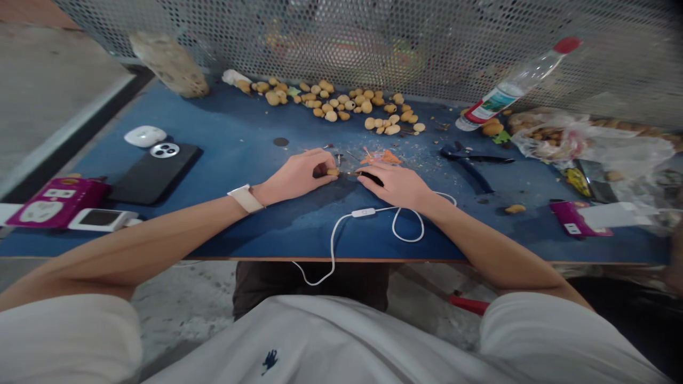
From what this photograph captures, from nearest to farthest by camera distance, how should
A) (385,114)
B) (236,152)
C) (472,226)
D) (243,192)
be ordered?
(243,192), (472,226), (236,152), (385,114)

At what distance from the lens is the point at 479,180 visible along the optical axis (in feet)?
1.290

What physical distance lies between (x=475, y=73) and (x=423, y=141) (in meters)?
0.263

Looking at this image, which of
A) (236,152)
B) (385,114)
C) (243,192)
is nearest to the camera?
(243,192)

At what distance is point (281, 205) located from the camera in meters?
0.302

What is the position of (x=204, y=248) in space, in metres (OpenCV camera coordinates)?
(-0.211, 0.113, 0.261)

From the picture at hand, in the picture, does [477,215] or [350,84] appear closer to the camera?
[477,215]

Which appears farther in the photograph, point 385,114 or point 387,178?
point 385,114

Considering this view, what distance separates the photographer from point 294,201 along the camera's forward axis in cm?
30.9

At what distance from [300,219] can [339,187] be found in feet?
0.367

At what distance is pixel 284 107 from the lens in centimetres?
42.1

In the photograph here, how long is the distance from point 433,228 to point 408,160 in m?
0.205

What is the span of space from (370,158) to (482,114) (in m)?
0.327

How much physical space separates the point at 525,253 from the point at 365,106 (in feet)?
1.653

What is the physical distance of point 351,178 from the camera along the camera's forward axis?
13.59 inches

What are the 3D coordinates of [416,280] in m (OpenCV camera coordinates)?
(0.504, 0.740, 1.068)

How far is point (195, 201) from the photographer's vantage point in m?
0.287

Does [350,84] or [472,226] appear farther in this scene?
[350,84]

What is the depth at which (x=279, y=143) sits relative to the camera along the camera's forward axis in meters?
0.367

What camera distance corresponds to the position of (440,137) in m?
0.442

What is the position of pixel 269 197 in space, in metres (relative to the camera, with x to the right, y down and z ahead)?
(-0.107, 0.007, 0.260)

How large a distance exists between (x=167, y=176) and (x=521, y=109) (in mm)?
935

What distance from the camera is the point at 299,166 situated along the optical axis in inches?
10.38
